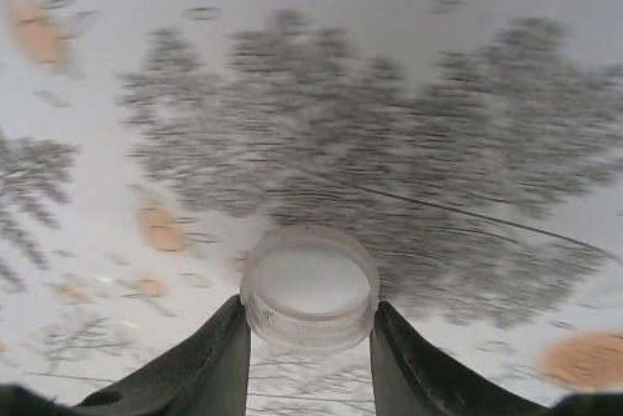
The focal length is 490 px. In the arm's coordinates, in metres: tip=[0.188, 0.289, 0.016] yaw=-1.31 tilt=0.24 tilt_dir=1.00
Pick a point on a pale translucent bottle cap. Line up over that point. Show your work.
Pale translucent bottle cap: pixel (310, 289)
Where the gripper would land: (312, 308)
Offset right in the picture ≈ 0.000 m
Offset up in the picture ≈ 0.011 m
Picture right, in the arm's axes = (cos(yaw), sin(yaw)) = (cos(-1.31), sin(-1.31)) = (0.258, -0.966)
Picture up, in the arm's axes = (-sin(yaw), cos(yaw)) = (0.966, 0.258)
Move = offset right * picture right + offset up * picture up = 0.000 * (0.258, -0.966) + 0.011 * (0.966, 0.258) = (0.011, 0.003) m
Goal = tip + move = (0.188, 0.289) + (0.011, 0.003) = (0.199, 0.292) m
Length of the move = sqrt(0.011^2 + 0.003^2) = 0.011 m
Already lined up (within 0.02 m)? 0.011 < 0.02, so yes
